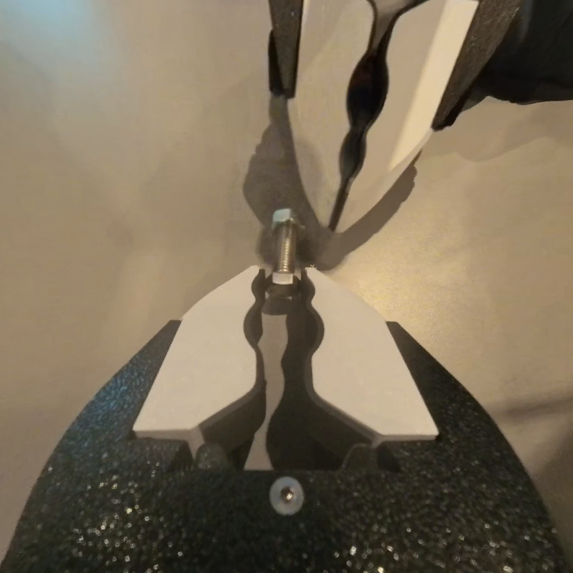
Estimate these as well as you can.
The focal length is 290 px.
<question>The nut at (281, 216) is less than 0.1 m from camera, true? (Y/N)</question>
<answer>N</answer>
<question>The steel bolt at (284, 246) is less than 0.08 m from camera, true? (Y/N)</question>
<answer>N</answer>
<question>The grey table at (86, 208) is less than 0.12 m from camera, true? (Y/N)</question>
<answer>N</answer>
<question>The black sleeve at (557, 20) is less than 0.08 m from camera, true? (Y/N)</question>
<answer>N</answer>
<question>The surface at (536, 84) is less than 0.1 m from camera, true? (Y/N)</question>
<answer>N</answer>
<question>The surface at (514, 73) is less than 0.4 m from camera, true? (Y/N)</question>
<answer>Y</answer>
